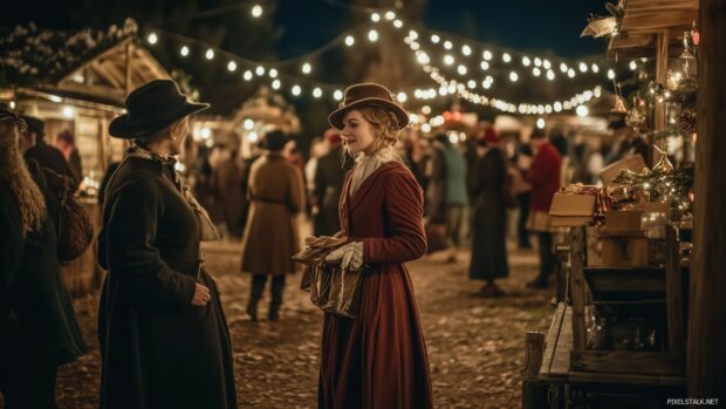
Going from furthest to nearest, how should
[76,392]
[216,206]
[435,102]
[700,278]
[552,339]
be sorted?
[435,102]
[216,206]
[76,392]
[552,339]
[700,278]

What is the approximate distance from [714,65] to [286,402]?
14.3 ft

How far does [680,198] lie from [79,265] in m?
8.00

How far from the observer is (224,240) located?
819 inches

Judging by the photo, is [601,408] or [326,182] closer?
[601,408]

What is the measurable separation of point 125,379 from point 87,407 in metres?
2.94

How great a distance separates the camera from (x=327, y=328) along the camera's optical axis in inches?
205

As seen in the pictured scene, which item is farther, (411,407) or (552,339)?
(552,339)

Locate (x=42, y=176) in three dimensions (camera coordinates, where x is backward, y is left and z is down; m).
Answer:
(-6.25, 2.03, -0.18)

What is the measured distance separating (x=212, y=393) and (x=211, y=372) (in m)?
0.10

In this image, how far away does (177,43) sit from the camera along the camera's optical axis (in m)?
35.0

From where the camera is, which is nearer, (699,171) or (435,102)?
(699,171)

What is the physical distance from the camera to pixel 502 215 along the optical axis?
1300 centimetres

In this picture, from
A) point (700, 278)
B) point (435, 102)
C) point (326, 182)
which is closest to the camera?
point (700, 278)

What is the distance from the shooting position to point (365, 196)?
5078 mm

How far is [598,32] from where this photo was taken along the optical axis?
24.8ft

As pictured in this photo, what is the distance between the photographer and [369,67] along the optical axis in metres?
45.7

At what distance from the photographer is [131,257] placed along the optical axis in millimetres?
4363

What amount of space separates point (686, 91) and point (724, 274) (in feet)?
6.02

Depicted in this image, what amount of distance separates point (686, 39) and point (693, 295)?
3062 millimetres

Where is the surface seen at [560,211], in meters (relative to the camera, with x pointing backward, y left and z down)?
(-5.60, -1.12, 0.04)

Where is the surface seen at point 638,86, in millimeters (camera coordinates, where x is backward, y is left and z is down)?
(-10102, -2828, -1213)

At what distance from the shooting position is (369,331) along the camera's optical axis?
4969mm
